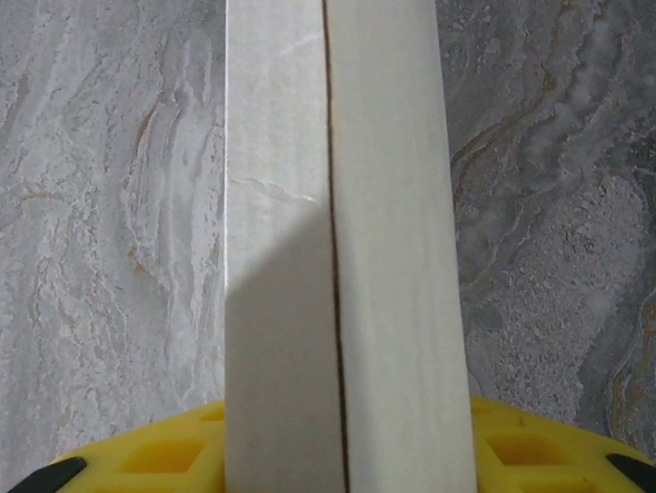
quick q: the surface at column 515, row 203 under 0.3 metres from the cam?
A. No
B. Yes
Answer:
B.
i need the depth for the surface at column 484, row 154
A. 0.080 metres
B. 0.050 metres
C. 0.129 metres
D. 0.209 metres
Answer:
D.
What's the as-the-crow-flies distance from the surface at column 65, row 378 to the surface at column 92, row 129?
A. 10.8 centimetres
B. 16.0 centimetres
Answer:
A.
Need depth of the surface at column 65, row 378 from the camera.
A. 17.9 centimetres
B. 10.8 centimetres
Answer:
A.
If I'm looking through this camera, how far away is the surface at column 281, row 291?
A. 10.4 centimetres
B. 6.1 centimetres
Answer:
B.
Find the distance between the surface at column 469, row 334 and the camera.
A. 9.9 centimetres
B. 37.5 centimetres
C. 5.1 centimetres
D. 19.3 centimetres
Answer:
D.
